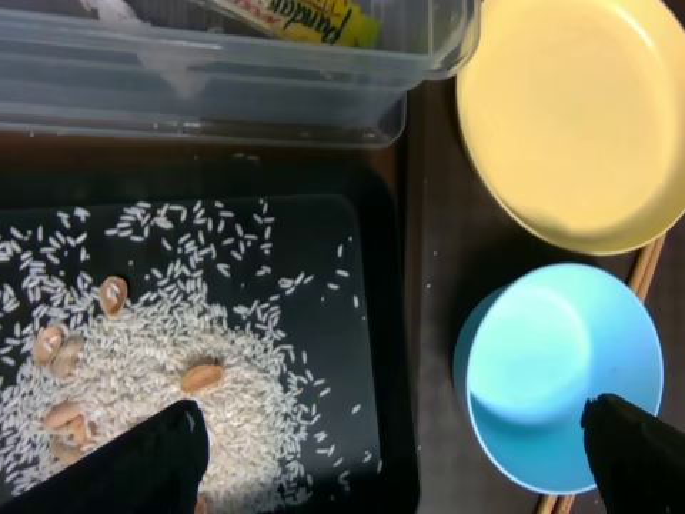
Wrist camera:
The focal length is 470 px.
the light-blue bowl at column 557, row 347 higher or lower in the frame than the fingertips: higher
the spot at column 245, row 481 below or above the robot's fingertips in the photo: below
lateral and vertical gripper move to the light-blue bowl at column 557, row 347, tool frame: 10.4 cm right, then 10.6 cm down
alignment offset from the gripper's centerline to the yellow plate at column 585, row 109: 12.9 cm right, then 2.6 cm up
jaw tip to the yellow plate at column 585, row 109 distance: 28.0 cm
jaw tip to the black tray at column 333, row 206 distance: 17.7 cm
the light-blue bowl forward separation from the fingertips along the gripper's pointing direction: 16.5 cm
